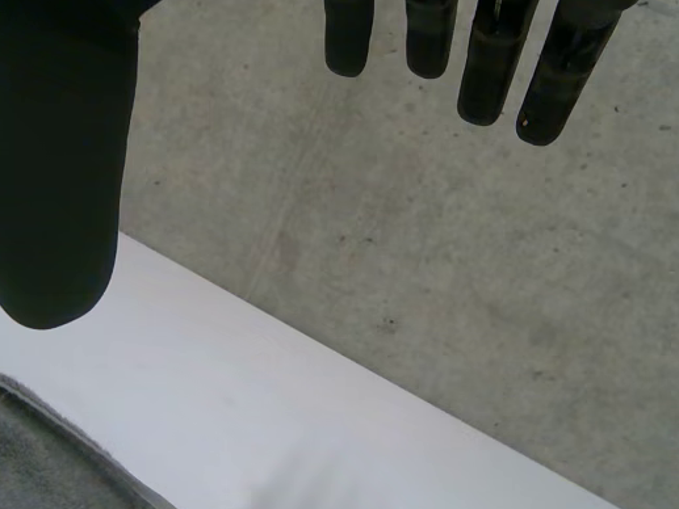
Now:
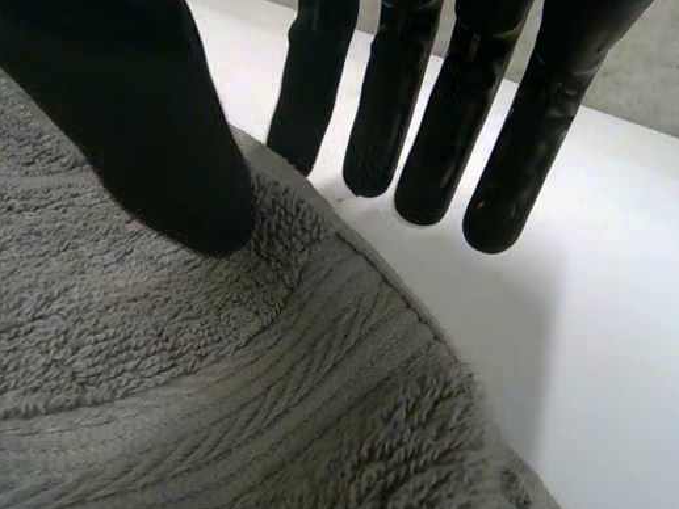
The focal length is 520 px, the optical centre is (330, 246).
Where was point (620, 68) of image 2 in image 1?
[398, 354]
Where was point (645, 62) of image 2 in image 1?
[412, 353]
